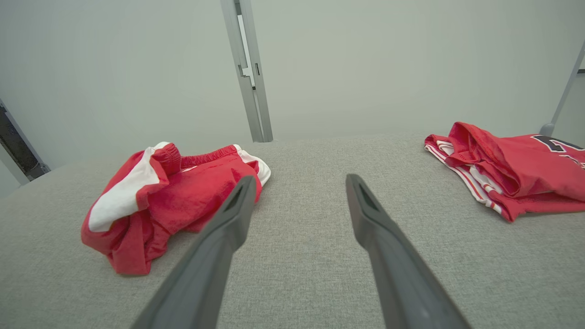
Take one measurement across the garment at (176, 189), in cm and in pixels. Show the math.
True size: about 21.9 cm
Edge pixels: (91, 246), (240, 148)
Size in the image = sqrt((240 - 91)^2 + (246 - 148)^2) = 178 px
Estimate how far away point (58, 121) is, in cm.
85.8
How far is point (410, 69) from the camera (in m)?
0.672
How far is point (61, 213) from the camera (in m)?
0.340
